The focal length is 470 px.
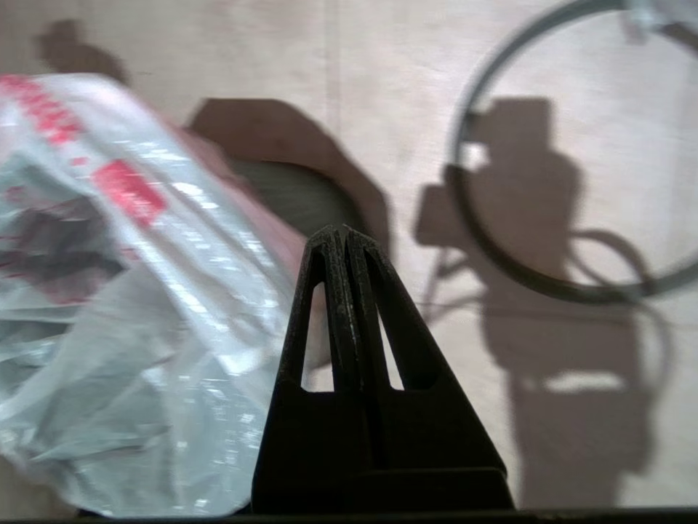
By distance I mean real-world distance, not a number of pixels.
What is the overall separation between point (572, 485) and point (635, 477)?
0.056m

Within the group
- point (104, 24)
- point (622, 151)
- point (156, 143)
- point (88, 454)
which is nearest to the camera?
point (156, 143)

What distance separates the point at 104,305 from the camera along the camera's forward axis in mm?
352

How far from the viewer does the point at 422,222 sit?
473mm

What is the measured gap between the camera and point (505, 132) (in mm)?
432

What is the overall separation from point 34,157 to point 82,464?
21.0 cm

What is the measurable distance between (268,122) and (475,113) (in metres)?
0.209

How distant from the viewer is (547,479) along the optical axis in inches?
19.53

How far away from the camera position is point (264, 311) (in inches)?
8.66

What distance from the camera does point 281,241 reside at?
0.783 ft

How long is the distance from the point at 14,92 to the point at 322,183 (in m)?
0.274

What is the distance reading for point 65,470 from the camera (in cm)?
30.5

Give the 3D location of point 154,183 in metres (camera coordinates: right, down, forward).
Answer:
(-0.091, -0.037, 0.213)

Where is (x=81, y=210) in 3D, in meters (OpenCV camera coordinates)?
(-0.194, -0.037, 0.324)

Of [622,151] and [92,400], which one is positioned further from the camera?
[622,151]

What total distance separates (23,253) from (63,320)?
0.059 metres

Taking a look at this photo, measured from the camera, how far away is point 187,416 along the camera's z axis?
0.904ft

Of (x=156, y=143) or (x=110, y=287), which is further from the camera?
(x=110, y=287)

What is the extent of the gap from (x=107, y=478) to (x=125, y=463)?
0.57 inches

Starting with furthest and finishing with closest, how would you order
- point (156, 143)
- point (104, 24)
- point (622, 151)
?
point (104, 24) → point (622, 151) → point (156, 143)

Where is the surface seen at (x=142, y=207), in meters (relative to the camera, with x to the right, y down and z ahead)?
(-0.095, -0.025, 0.209)

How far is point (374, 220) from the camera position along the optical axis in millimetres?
487

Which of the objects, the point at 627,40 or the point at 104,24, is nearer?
the point at 627,40
